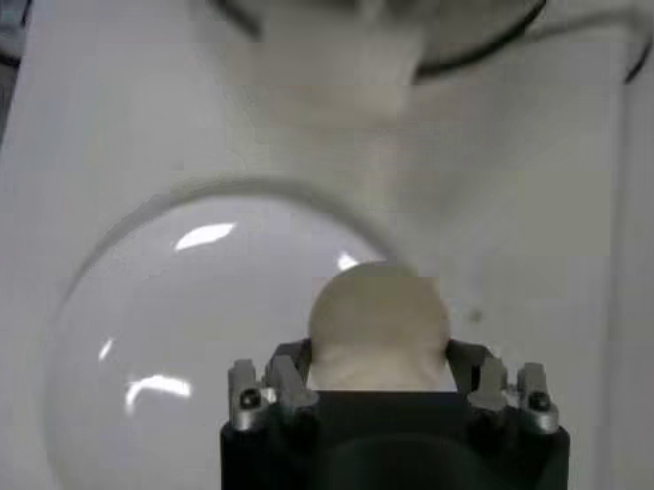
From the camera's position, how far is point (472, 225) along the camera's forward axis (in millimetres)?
431

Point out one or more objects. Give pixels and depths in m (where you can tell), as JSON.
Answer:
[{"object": "bun", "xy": [377, 324]}, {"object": "plate", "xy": [183, 360], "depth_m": 0.390}]

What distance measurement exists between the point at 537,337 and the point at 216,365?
0.31m

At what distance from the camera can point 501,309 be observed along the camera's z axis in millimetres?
424

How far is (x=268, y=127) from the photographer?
42.1cm

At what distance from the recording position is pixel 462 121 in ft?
1.44

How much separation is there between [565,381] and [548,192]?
18.8 cm

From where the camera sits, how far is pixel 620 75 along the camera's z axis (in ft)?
1.44

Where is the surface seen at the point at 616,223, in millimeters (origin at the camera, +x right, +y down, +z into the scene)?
(295, -22, 428)

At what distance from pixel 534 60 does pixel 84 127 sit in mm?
441

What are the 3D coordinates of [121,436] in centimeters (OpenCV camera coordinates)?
(-17.1, 16.0, 37.8)

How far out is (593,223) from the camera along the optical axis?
430 mm

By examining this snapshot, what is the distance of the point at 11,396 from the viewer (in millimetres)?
377

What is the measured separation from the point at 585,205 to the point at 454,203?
136 millimetres

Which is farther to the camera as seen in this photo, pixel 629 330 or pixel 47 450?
pixel 629 330

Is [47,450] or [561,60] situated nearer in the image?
[47,450]

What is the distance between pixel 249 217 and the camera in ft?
1.28
